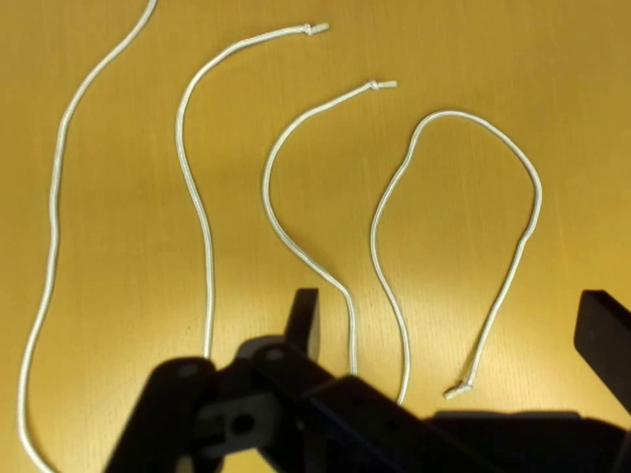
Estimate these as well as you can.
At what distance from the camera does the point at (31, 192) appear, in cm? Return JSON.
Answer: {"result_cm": 48.7}
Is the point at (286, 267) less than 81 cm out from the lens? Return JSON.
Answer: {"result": true}
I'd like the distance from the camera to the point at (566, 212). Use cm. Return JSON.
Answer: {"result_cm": 50.6}
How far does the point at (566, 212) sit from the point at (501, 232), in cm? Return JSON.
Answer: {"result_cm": 7.9}
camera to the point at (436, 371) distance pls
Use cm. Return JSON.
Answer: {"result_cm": 49.0}
